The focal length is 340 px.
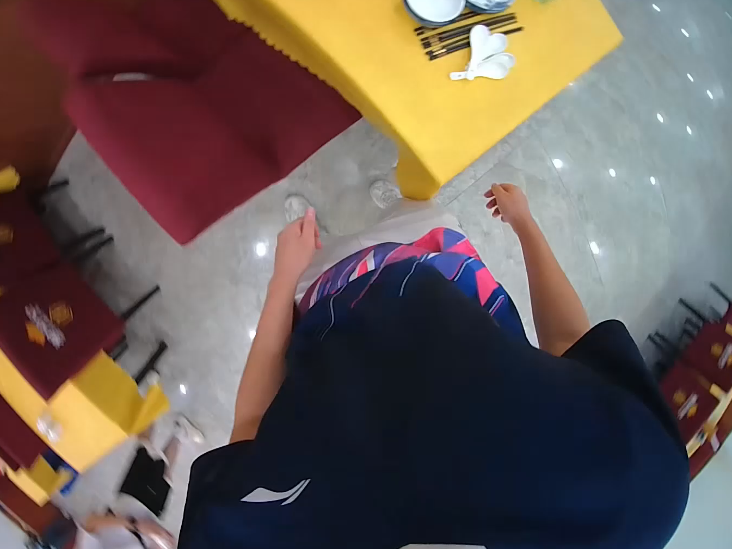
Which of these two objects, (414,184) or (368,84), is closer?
(368,84)

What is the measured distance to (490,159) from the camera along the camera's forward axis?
137.5cm

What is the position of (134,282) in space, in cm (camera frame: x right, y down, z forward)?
(-117.0, 4.8, 140.5)

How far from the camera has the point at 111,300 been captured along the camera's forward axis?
131.5cm

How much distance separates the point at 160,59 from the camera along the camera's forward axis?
21.46 inches

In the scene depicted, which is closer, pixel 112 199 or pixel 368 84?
pixel 368 84

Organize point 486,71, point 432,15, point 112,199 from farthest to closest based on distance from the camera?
point 112,199 → point 486,71 → point 432,15

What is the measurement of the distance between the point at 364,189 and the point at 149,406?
1.302 m

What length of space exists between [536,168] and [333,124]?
1.096m

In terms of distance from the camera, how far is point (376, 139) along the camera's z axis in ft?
4.459

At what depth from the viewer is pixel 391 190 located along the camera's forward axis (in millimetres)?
1358

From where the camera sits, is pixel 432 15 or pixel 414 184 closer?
pixel 432 15

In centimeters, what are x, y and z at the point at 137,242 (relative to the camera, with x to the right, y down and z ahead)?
(-114.9, -16.0, 139.5)

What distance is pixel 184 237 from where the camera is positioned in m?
0.486

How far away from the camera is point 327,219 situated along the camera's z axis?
4.773 ft

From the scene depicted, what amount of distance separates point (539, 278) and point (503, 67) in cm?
46.5

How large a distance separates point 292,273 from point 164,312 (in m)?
1.403

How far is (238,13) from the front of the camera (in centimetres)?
69.0

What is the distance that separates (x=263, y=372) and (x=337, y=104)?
764mm

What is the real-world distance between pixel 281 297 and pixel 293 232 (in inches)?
4.62

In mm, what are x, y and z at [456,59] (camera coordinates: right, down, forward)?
(204, -449, 583)

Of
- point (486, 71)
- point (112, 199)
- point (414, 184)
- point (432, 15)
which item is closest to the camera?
point (432, 15)

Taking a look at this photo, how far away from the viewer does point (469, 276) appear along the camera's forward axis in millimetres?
421
